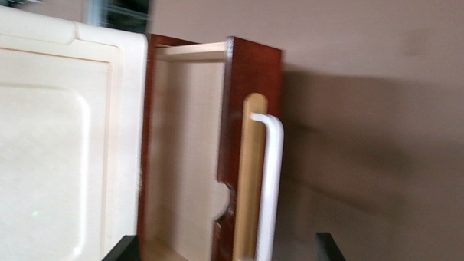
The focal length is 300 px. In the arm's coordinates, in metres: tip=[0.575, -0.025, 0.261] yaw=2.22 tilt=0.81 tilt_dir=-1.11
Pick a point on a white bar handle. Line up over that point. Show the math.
White bar handle: pixel (269, 193)
Spot straight below the gripper: (402, 164)
Error right in the picture ~ -0.086 m
Error up in the picture ~ -0.023 m
Picture right, in the arm's axes = (cos(yaw), sin(yaw)) = (cos(2.22), sin(2.22)) = (-0.605, 0.797)
Picture up, in the arm's axes = (-sin(yaw), cos(yaw)) = (-0.797, -0.605)
Move = error right * picture right + error up * picture up = -0.086 * (-0.605, 0.797) + (-0.023) * (-0.797, -0.605) = (0.070, -0.055) m
Target = tip + move = (0.575, -0.025) + (0.070, -0.055) = (0.645, -0.080) m
Distance to move = sqrt(0.070**2 + (-0.055)**2) = 0.089 m
Lined up already (within 0.02 m)? 0.089 >= 0.02, so no
